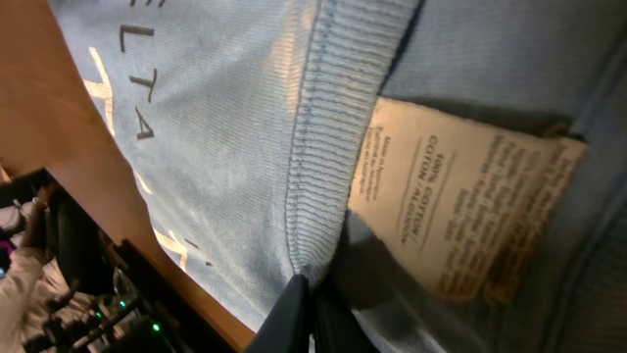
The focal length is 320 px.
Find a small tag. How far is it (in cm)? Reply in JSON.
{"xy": [449, 172], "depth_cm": 5.4}
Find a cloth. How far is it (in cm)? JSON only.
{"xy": [33, 284], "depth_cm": 148.9}
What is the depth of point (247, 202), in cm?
9.2
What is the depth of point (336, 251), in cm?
8.3
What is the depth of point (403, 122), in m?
0.059
